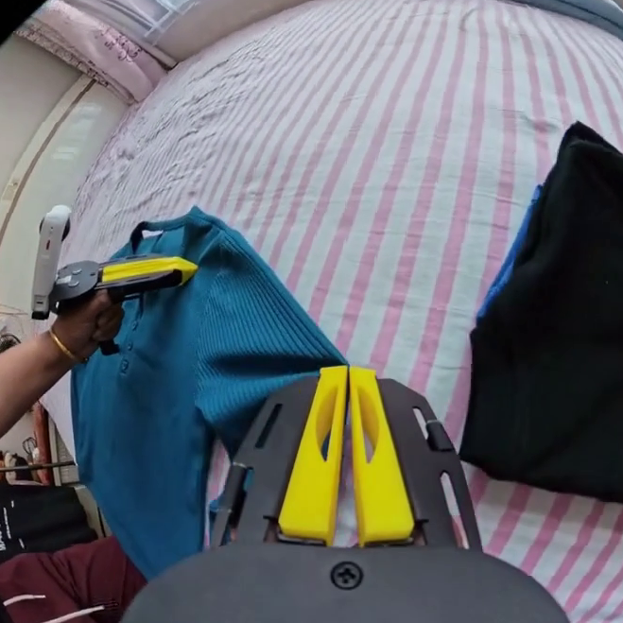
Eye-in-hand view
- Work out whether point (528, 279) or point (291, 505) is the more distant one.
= point (528, 279)
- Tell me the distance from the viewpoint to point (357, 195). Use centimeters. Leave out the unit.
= 24.8
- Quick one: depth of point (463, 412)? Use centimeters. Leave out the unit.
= 15.1
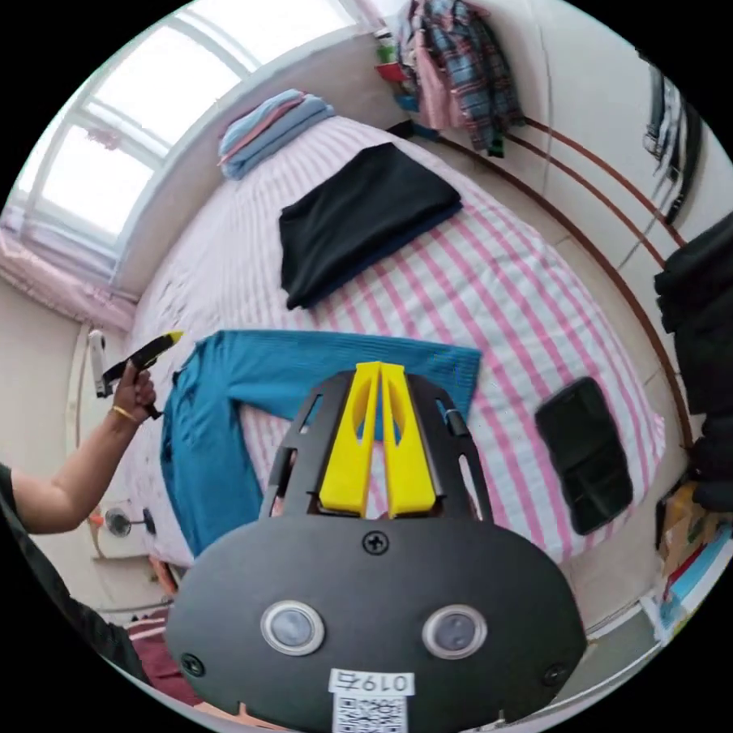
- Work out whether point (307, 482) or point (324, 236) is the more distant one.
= point (324, 236)
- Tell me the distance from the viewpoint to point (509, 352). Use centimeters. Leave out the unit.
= 21.4
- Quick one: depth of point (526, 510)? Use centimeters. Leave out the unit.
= 18.0
